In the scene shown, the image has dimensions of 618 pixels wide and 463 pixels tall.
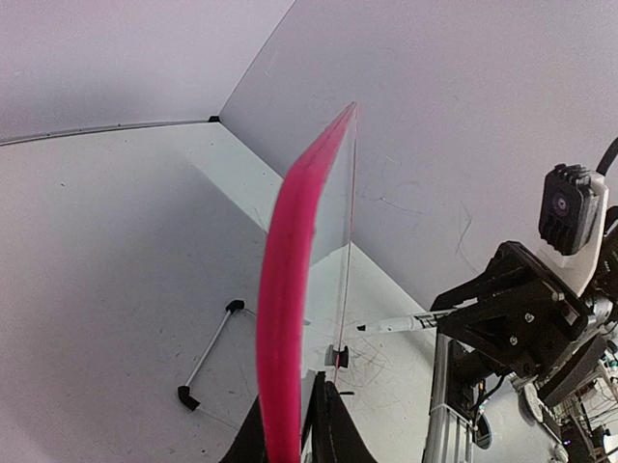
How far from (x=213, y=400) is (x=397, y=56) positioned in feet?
2.226

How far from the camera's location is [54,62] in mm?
336

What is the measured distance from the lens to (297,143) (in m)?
0.748

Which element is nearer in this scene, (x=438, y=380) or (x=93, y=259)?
(x=93, y=259)

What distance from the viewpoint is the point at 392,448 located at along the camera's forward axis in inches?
13.97

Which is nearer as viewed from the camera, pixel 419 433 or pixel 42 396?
pixel 42 396

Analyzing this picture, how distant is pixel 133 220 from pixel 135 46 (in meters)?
0.300

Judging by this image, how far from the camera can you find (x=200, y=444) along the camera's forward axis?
238mm

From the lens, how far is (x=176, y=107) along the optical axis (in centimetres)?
65.5

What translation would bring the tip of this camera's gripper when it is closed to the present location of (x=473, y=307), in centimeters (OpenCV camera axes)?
(11.0, 0.0, 9.3)

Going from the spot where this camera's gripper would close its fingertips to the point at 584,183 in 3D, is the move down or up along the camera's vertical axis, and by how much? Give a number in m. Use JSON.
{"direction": "up", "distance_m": 0.078}

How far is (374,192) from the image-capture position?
70.1cm

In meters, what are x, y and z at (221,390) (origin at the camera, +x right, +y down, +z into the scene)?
(-0.079, 0.164, 0.293)

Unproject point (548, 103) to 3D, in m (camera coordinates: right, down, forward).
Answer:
(0.495, -0.243, 0.496)

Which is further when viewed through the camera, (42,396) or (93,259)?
(93,259)

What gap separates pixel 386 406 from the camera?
0.410m

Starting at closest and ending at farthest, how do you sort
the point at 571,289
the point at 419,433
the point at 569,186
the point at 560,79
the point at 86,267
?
the point at 569,186
the point at 571,289
the point at 86,267
the point at 419,433
the point at 560,79

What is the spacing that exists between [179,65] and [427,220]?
600mm

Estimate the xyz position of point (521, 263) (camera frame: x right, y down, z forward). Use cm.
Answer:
(16.2, 2.8, 20.3)

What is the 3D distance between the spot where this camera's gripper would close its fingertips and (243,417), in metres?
0.242

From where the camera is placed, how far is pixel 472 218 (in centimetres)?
62.4

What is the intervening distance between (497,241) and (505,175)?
0.462 feet

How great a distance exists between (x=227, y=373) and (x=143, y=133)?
0.443 meters

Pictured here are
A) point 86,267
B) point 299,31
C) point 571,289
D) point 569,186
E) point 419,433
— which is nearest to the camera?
point 569,186

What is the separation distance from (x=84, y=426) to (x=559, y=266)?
1.249ft

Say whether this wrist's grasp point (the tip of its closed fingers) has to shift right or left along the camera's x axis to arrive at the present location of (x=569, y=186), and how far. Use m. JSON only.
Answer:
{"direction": "right", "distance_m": 0.167}

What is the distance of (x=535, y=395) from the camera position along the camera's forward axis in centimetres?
68.3
